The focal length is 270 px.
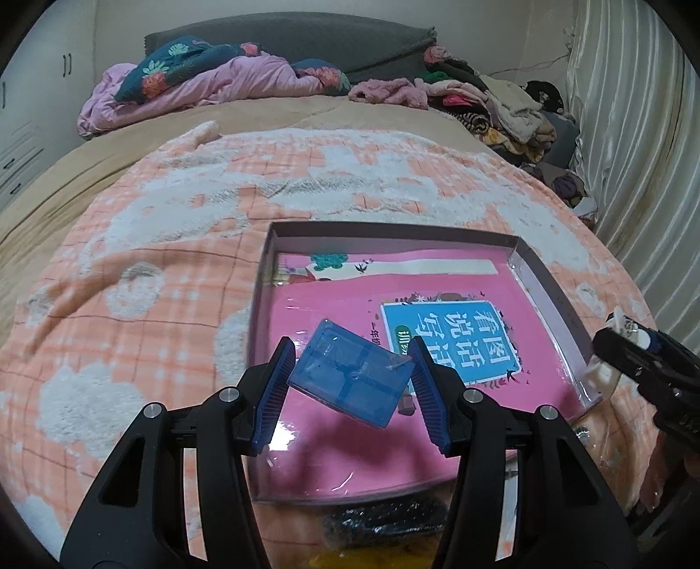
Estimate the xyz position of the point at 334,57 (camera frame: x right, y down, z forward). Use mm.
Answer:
(-103, -1490, 1363)

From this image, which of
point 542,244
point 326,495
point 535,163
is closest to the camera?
point 326,495

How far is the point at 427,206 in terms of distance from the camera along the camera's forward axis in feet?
1.248

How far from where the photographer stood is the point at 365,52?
135.9 cm

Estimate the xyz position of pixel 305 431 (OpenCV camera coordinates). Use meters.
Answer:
(-0.029, 0.098, 0.153)

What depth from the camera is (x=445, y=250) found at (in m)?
0.293

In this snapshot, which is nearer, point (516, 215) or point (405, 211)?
point (405, 211)

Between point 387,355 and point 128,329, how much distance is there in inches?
9.03

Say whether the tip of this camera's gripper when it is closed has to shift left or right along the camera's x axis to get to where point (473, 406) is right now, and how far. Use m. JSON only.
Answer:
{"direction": "right", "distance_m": 0.036}

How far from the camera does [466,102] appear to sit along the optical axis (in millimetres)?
1210

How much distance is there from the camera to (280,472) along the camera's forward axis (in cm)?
13.0

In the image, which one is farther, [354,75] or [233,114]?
[354,75]

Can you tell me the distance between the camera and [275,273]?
0.245 meters

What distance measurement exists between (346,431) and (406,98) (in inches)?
56.54

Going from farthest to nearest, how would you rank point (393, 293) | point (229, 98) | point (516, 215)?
point (229, 98), point (516, 215), point (393, 293)

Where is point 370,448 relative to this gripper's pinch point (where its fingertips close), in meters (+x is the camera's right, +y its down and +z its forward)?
(0.014, 0.075, 0.018)

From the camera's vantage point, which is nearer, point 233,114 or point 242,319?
point 242,319

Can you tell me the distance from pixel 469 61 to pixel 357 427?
2.326 m

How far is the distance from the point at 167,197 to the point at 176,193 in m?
0.016

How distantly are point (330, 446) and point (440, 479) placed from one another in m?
0.073

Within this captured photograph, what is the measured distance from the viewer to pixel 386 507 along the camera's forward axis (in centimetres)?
11.1

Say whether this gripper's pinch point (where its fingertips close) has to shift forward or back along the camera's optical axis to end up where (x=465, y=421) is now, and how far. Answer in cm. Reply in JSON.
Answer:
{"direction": "back", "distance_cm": 6.8}

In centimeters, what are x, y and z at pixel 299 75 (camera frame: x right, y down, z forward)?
(-25.9, -105.0, 108.1)

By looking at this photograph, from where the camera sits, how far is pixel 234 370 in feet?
0.580

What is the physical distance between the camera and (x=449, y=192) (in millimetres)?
443

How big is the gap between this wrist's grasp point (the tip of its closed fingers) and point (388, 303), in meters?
0.110

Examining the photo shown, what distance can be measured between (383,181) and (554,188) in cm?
133.9
